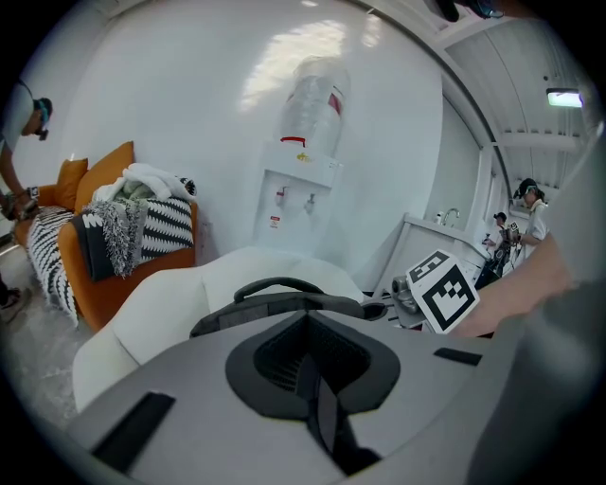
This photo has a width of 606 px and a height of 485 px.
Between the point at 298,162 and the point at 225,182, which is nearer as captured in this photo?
the point at 298,162

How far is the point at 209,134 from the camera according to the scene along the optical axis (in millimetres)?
584

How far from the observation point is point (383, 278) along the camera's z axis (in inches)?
41.94

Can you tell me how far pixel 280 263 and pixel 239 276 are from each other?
115 mm

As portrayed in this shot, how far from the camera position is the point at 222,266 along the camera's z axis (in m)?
0.342

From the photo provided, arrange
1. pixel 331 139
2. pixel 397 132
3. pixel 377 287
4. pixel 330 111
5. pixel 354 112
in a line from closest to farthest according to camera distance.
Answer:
pixel 330 111 < pixel 331 139 < pixel 354 112 < pixel 397 132 < pixel 377 287

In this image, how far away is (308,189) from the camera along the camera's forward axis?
483 mm

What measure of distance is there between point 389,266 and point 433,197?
2.383 ft

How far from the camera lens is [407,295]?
0.150m

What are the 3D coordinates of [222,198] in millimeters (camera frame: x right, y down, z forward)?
(-452, -234, 708)

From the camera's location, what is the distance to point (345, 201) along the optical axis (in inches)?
33.06

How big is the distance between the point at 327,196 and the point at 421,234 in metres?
0.791

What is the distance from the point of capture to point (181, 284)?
26.9 centimetres

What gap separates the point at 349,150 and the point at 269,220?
654 millimetres

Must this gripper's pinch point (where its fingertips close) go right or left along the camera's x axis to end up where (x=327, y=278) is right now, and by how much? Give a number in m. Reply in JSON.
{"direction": "right", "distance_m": 0.059}

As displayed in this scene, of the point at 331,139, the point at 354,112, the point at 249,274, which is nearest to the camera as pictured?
the point at 249,274

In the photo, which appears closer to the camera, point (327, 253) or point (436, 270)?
point (436, 270)

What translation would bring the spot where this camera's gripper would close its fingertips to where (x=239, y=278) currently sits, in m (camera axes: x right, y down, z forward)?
(-0.171, 0.041, 0.223)

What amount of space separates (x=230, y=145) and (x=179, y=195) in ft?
1.210

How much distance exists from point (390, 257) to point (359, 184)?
63.9cm

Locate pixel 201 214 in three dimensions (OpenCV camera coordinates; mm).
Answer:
(-589, -151, 709)

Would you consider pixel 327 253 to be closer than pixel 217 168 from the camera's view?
No

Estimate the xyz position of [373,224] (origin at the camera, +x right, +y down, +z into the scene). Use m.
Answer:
(0.475, -0.117, 0.925)

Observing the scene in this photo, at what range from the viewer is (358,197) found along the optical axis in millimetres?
847

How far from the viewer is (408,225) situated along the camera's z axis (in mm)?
922

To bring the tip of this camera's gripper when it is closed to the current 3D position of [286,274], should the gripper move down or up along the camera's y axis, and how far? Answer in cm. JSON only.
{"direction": "down", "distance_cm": 3.7}

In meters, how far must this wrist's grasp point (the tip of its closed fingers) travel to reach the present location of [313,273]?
0.300
